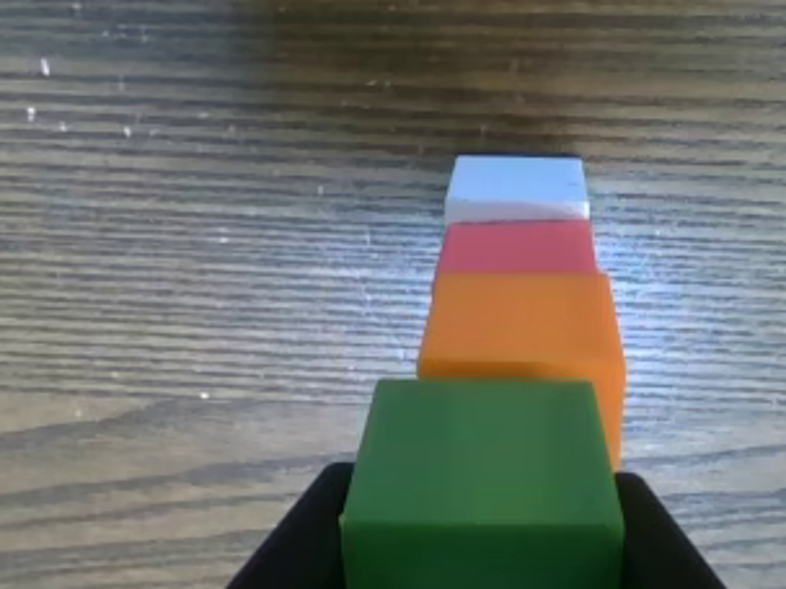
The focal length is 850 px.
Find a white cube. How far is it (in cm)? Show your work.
Position in the image: (508, 187)
Edge pixels: (448, 189), (585, 189)
Span in the image = 585 − 448 = 137 px
Real span ≈ 2.5 cm
Depth = focal length × real span / span in the image = 850 × 2.5 / 137 = 15.5 cm
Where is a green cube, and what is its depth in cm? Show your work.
Position in the image: (484, 523)
Edge pixels: (342, 546), (621, 546)
Span in the image = 621 − 342 = 279 px
Real span ≈ 2.8 cm
Depth = focal length × real span / span in the image = 850 × 2.8 / 279 = 8.5 cm
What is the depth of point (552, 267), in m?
0.132
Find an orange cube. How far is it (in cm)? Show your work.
Position in the image: (523, 326)
Edge pixels: (420, 370), (624, 370)
Span in the image = 624 − 420 = 204 px
Real span ≈ 2.6 cm
Depth = focal length × real span / span in the image = 850 × 2.6 / 204 = 10.8 cm
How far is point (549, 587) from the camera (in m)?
0.084
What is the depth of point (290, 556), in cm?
7.9
